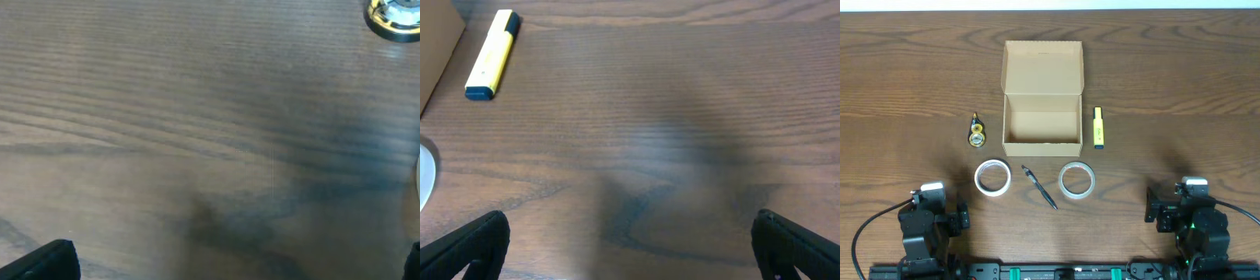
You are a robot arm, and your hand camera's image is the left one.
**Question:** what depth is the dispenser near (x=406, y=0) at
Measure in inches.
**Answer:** 8.4

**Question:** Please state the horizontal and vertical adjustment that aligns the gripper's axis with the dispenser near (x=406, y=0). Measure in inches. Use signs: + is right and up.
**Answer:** [4.0, 2.0]

